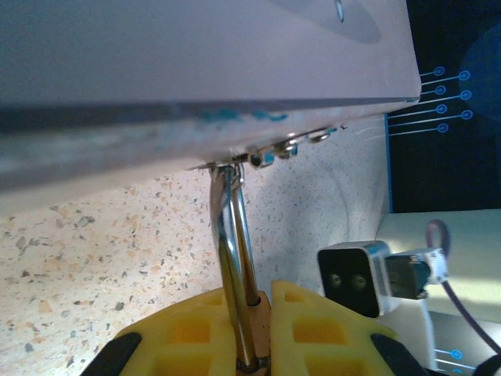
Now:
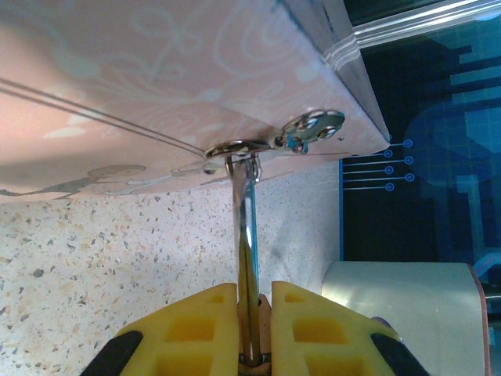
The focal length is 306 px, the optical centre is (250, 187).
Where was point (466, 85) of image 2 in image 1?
out of view
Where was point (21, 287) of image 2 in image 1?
[107, 324]
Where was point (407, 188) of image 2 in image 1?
[463, 127]
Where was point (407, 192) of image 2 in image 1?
[463, 132]
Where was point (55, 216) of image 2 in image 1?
[124, 247]
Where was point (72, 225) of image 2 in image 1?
[140, 251]
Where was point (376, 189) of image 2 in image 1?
[426, 131]
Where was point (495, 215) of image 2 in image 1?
out of view
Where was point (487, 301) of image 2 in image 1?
out of view
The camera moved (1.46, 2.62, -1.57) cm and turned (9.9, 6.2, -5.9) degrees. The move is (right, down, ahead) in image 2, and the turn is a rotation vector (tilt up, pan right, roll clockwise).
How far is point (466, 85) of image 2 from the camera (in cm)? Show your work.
Match in image 1: out of view, so can't triangulate
Depth ≈ 61.1 cm
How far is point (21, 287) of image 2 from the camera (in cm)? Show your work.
Match in image 1: (107, 324)
Lens distortion: small
Corrected for the turn = (107, 324) rotated by (-9.9, -6.2, 5.9) degrees = (28, 385)
Disparity in y = 385 − 287 = 98 px
Pixels from centre = 385 − 187 = 198 px
Depth = (focal length × move down − pixels from centre × move ahead) / disparity = (306 × 2.62 − 198 × (-1.57)) / 98 = (801.72 − (-310.86)) / 98 = 1112.58 / 98 = 11.4 cm
